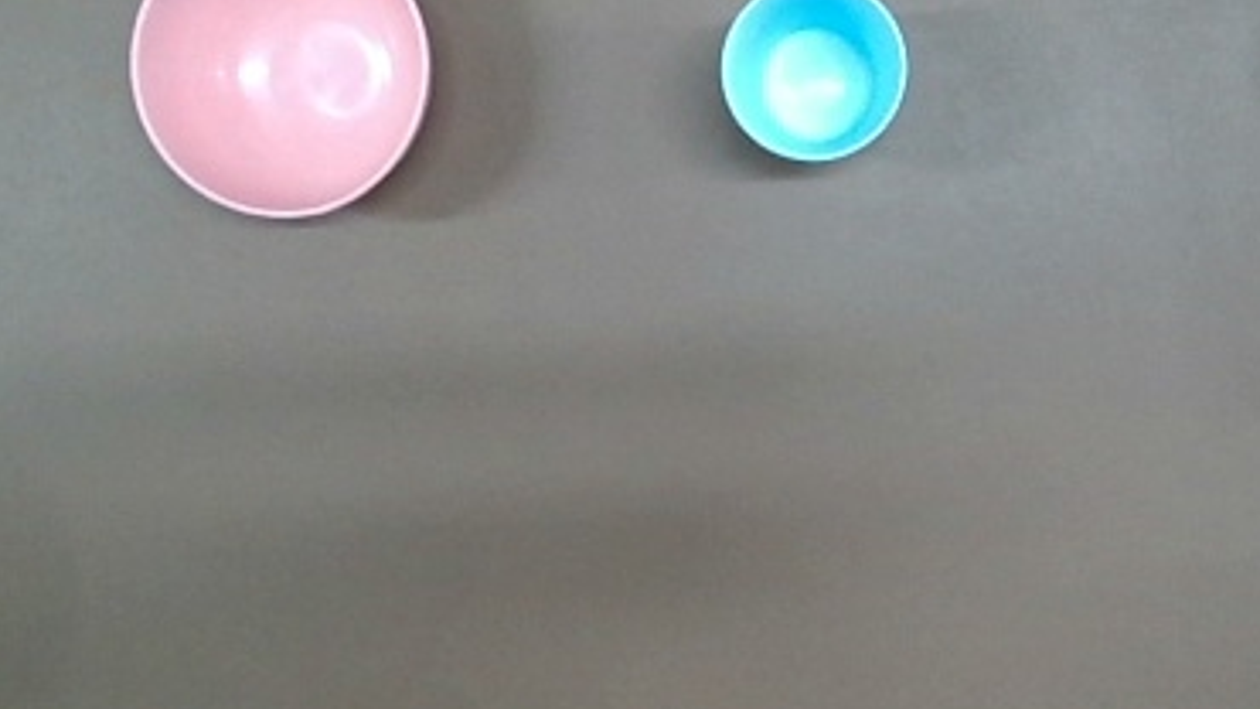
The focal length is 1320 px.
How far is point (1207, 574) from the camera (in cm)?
63.2
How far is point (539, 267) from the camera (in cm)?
64.0
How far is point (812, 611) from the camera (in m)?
0.64
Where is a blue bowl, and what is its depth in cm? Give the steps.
Location: (815, 66)
Opposite edges: (723, 69), (907, 69)
Size in the image = 907 - 723 = 184 px
Physical size: about 8.3 cm
Distance = focal length * physical size / size in the image = 1320 * 8.3 / 184 = 59.5 cm
